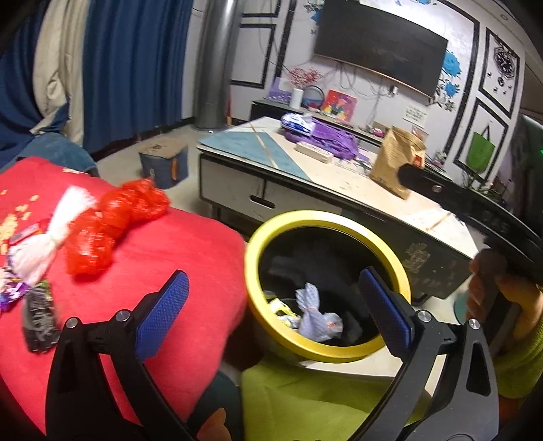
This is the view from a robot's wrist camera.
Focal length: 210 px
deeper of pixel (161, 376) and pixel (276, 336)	pixel (276, 336)
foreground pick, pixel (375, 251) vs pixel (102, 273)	pixel (102, 273)
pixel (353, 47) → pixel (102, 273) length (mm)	2203
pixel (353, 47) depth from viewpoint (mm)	1347
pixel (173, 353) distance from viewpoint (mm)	117
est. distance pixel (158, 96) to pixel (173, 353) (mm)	2204
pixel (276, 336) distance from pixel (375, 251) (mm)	250
